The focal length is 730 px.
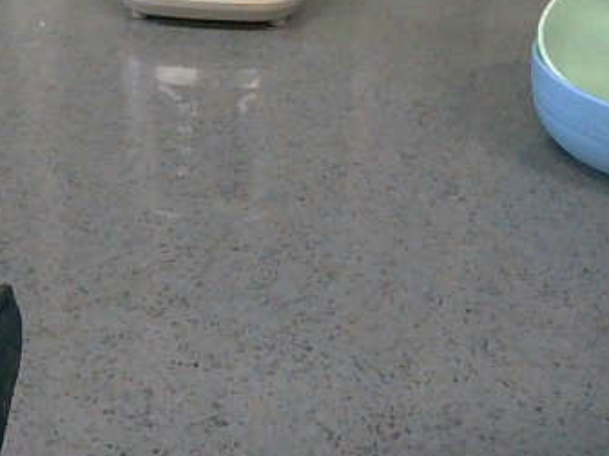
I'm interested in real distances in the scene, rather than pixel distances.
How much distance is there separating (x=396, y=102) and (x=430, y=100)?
24mm

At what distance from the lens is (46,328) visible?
284 millimetres

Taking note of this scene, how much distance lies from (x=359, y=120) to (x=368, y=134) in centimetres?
1.8

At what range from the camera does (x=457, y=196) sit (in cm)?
38.3

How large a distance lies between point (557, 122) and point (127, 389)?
257mm

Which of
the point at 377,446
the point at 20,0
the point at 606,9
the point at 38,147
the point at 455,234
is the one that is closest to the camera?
the point at 377,446

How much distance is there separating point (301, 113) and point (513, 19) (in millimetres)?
265

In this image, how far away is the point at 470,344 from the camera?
29.8cm

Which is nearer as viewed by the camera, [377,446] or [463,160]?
[377,446]

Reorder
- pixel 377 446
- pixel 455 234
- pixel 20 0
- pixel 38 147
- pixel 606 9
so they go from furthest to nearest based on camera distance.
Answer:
pixel 20 0 > pixel 606 9 > pixel 38 147 > pixel 455 234 > pixel 377 446

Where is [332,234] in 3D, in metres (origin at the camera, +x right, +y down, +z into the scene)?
(0.013, 0.002, 0.349)

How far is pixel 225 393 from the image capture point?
267 millimetres

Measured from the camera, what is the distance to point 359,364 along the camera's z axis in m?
0.284

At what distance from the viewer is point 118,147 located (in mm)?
398

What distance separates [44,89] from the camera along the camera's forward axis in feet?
1.469

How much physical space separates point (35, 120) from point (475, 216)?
0.256 meters

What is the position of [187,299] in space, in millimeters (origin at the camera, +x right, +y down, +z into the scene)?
(-49, 30, 304)

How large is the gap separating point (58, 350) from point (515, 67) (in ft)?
1.258

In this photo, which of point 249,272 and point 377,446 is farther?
point 249,272

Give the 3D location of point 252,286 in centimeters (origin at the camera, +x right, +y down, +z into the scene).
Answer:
(-2.3, 2.5, 31.4)

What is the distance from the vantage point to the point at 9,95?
1.437ft

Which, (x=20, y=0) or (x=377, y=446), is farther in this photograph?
(x=20, y=0)

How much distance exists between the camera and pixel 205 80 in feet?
1.553
